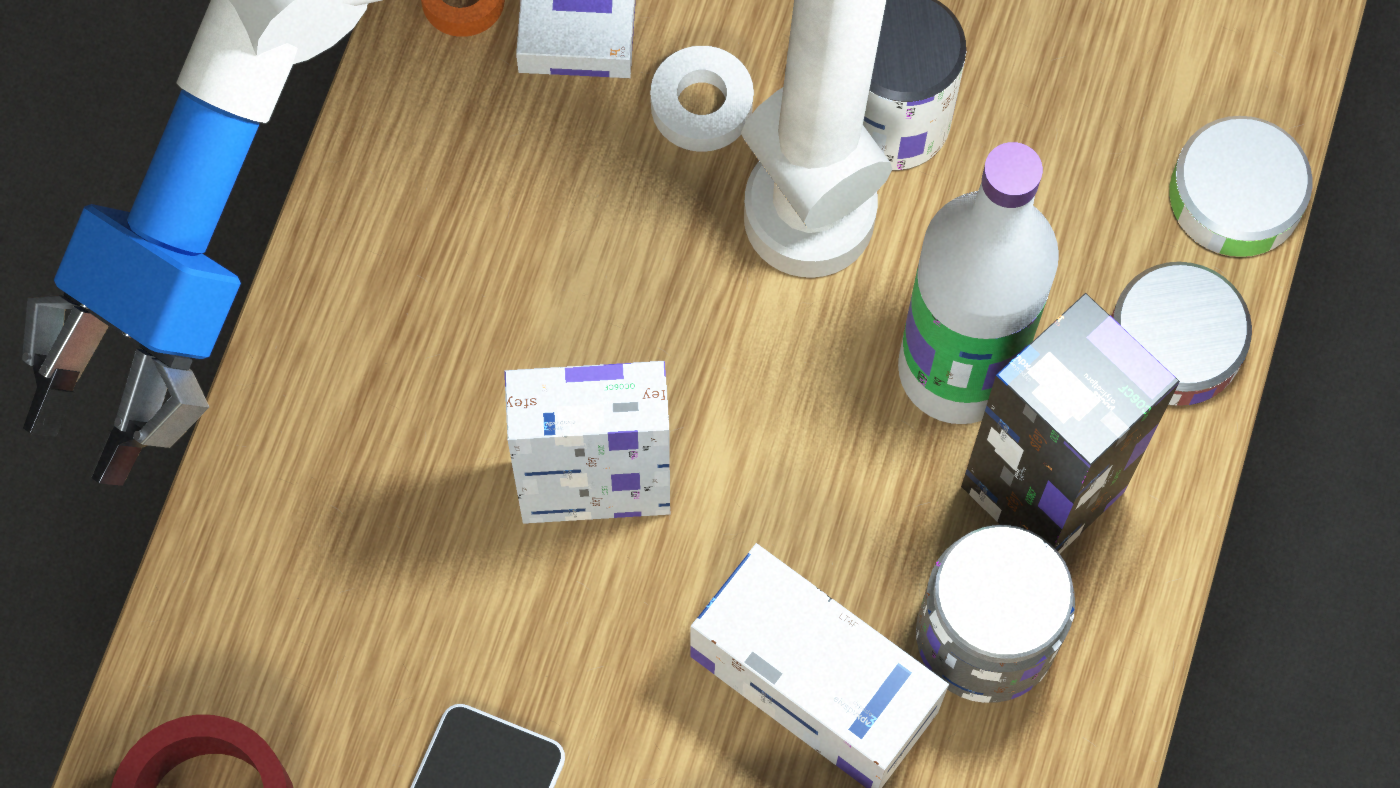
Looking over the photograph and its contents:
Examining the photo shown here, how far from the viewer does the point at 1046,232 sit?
1.546 m

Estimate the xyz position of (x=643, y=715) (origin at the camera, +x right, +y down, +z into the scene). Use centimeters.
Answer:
(-3.4, 19.1, 166.5)

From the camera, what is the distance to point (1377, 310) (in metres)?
2.495

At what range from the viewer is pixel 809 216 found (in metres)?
1.656

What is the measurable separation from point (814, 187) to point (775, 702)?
30.1 cm

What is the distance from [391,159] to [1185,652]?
584 mm

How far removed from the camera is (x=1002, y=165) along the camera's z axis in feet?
4.778

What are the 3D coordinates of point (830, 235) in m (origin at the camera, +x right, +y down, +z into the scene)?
(0.081, -0.098, 1.730)

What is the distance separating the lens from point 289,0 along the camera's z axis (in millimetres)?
1333

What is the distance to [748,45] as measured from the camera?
181.2cm

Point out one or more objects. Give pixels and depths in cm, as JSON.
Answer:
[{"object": "box", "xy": [816, 668], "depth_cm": 160.0}]

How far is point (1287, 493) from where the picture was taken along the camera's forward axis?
7.998ft

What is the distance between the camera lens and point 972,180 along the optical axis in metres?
1.782

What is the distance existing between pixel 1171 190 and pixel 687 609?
0.407m

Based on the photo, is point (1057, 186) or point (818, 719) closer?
point (818, 719)

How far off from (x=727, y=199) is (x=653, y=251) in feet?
0.193

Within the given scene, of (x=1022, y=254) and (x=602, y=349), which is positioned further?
(x=602, y=349)

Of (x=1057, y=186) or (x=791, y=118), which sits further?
(x=1057, y=186)
